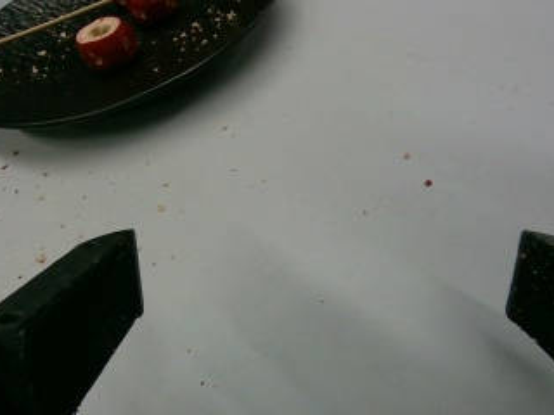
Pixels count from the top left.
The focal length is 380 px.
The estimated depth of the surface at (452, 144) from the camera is 147 mm.
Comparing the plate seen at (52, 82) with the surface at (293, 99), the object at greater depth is the plate seen at (52, 82).
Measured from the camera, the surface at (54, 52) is 245 mm away.
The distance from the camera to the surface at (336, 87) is 182 mm.
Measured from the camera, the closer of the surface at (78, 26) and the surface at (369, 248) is the surface at (369, 248).
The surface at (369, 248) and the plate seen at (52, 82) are 205 mm apart.
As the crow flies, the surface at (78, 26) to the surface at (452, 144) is 255 mm.
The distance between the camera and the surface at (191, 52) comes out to 202 mm.
